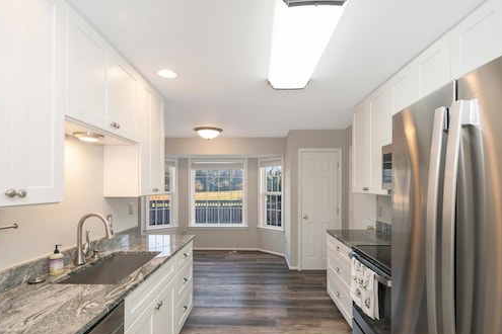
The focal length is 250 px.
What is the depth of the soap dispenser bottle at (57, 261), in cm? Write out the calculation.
Edges: (56, 244), (56, 275)
True size ~ 19.7 cm
Size in pixels = 275 - 244 = 31 px
Depth = focal length * true size / size in pixels = 250 * 19.7 / 31 = 158.9 cm
